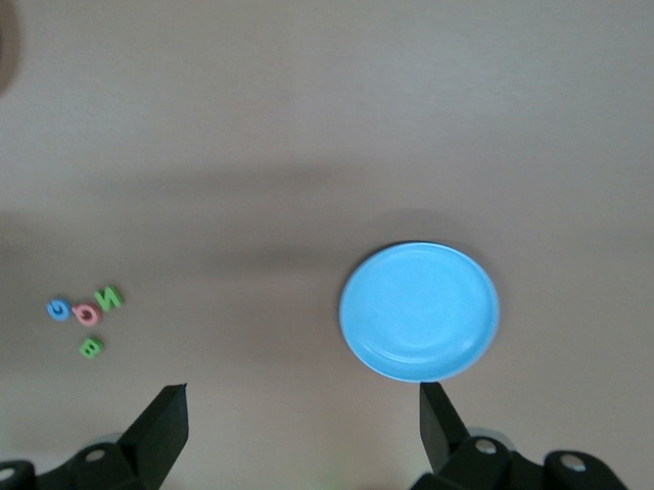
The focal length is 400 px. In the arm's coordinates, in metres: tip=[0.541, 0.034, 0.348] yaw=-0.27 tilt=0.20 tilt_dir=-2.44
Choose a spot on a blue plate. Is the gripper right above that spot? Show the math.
Blue plate: pixel (421, 303)
Spot straight below the gripper: (349, 215)
Offset right in the image ≈ 0.096 m
Offset up in the image ≈ -0.118 m
Image right, in the arm's axes = (cos(yaw), sin(yaw)) = (cos(-0.27), sin(-0.27)) = (0.964, -0.267)
Image up, in the arm's axes = (-sin(yaw), cos(yaw)) = (0.267, 0.964)
Move = offset right × image right + offset up × image up = 0.096 × (0.964, -0.267) + (-0.118) × (0.267, 0.964) = (0.061, -0.139) m
New position = tip + move = (0.541, 0.034) + (0.061, -0.139) = (0.602, -0.105) m
Distance to move = √(0.061² + (-0.139)²) = 0.152 m
Lined up (within 0.02 m)? 0.152 ≥ 0.02, so no
